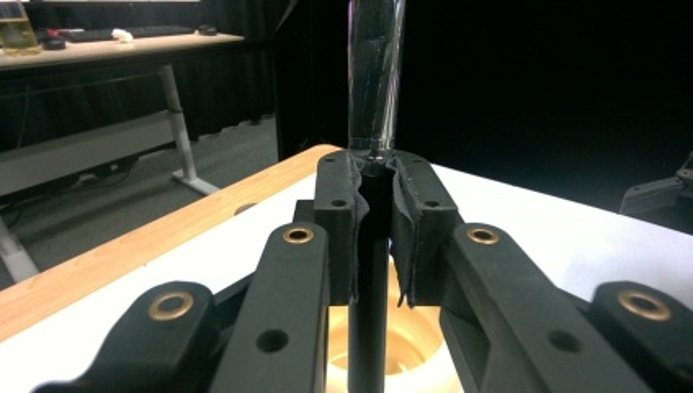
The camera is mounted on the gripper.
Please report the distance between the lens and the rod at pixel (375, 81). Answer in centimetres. 9.1 cm
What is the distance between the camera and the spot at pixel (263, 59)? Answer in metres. 2.525 m
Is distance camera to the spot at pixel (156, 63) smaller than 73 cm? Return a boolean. false
